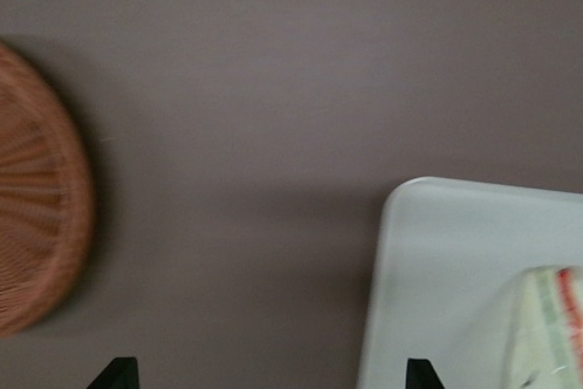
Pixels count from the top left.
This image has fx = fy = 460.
teleop check: sideways distance from claw to the tray at column 446, row 281?
14.3 cm to the right.

Before grasping the sandwich at column 561, row 352, should you move the gripper right?
Yes

How far must I push the gripper forward so the fingertips line up with the sandwich at column 561, row 352?
About 23.7 cm along the axis.

From the fingertips, how far forward (along the gripper axis) is the tray at column 446, row 281?
Something like 25.9 cm.

